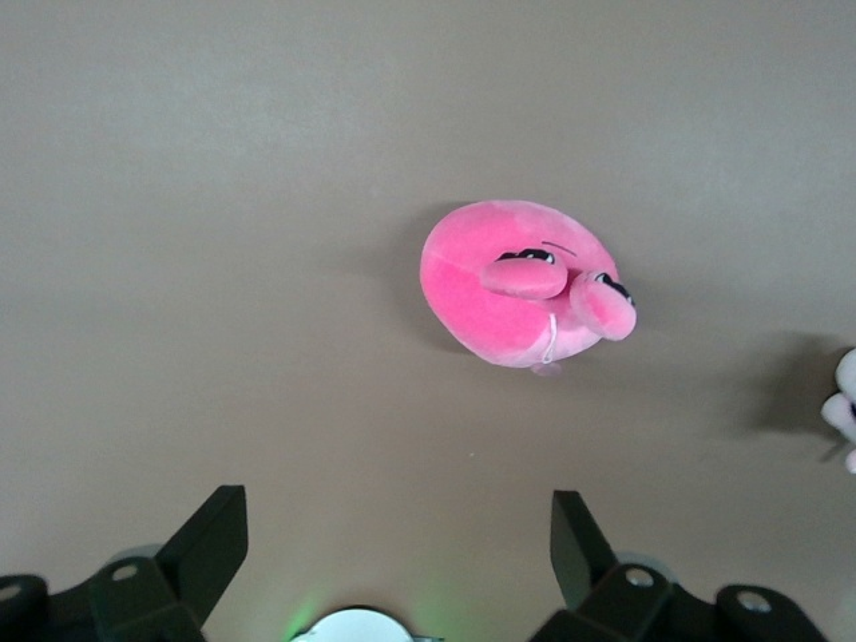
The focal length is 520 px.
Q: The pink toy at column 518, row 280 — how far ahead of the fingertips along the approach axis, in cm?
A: 20.8 centimetres forward.
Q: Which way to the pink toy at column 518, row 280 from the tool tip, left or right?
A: I'm going with right.
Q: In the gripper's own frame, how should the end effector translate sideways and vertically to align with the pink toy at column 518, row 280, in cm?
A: It's 7.0 centimetres right and 7.7 centimetres up.
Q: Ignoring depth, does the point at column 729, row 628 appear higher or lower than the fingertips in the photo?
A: The point at column 729, row 628 is lower in the photo.
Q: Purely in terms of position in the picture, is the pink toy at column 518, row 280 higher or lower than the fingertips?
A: In the picture, the pink toy at column 518, row 280 appears higher than the fingertips.
